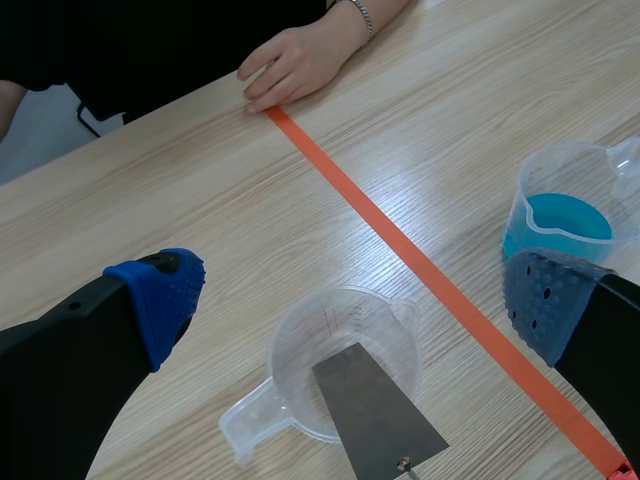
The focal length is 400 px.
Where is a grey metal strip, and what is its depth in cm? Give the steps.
Location: (374, 411)
Edges: (337, 431), (403, 394)
Apparent span = sqrt((403 - 337)^2 + (431 - 394)^2) = 76 px
Actual span: about 4.2 cm
Depth = focal length * actual span / apparent span = 400 * 4.2 / 76 = 22.1 cm
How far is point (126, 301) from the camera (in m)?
0.083
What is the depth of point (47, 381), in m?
0.064
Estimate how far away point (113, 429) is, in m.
0.313
